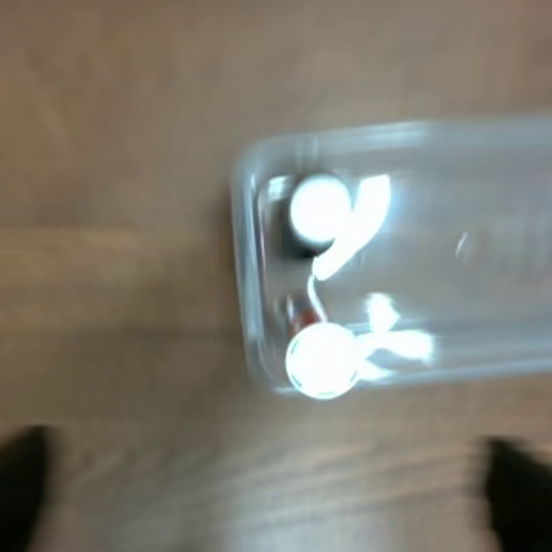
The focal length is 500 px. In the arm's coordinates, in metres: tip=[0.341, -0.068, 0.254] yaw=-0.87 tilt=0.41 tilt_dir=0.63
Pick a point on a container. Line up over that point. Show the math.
Container: pixel (540, 246)
Where the gripper would land: (253, 308)
Offset right in the image ~ 0.204 m
Offset up in the image ~ 0.046 m
Image right, in the arm's axes = (cos(yaw), sin(yaw)) = (cos(-0.87), sin(-0.87)) = (0.645, -0.764)
Image up, in the arm's axes = (-sin(yaw), cos(yaw)) = (0.764, 0.645)
Move = offset right * image right + offset up * image up = 0.204 * (0.645, -0.764) + 0.046 * (0.764, 0.645) = (0.167, -0.126) m
Target = tip + move = (0.341, -0.068) + (0.167, -0.126) = (0.508, -0.194) m
Distance to move = sqrt(0.167**2 + (-0.126)**2) = 0.209 m
Lined up before moving (within 0.02 m)? 0.209 >= 0.02, so no
